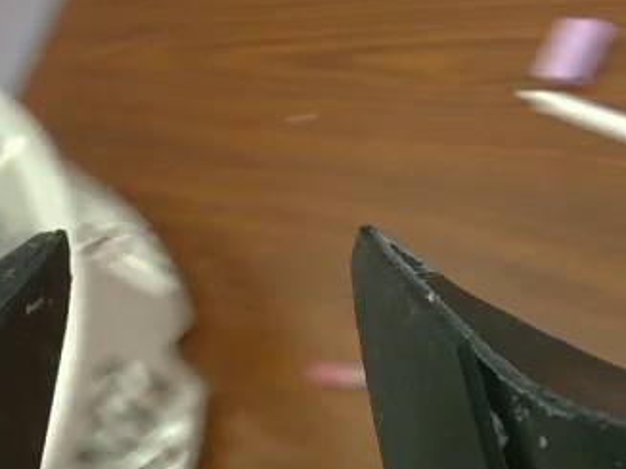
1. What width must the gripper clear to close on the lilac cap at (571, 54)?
In reality, the lilac cap at (571, 54) is 3.4 cm wide.
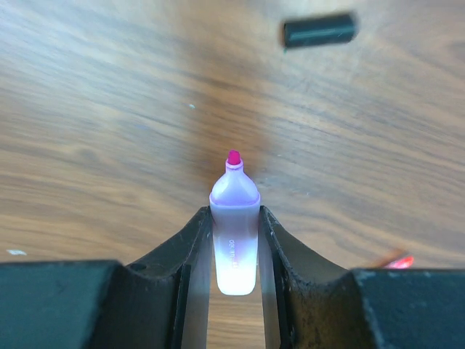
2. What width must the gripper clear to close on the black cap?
In reality, the black cap is 1.2 cm wide.
